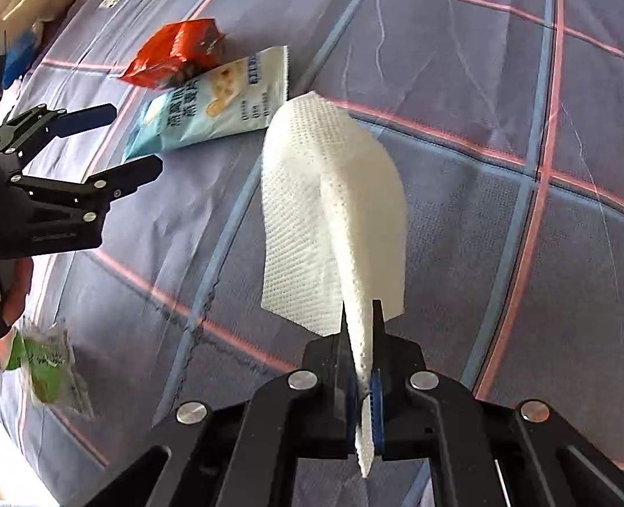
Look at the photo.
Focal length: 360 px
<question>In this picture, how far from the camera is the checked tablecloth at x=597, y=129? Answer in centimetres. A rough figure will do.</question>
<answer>17</answer>
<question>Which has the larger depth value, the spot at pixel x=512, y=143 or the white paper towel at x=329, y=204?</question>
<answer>spot at pixel x=512, y=143</answer>
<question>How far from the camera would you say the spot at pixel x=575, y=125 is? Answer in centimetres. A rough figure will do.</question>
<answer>18</answer>
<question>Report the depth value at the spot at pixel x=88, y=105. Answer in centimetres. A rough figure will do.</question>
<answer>29</answer>
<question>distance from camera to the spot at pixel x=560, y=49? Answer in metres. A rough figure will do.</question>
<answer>0.19</answer>
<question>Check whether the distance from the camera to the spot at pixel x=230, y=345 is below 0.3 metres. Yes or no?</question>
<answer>Yes</answer>
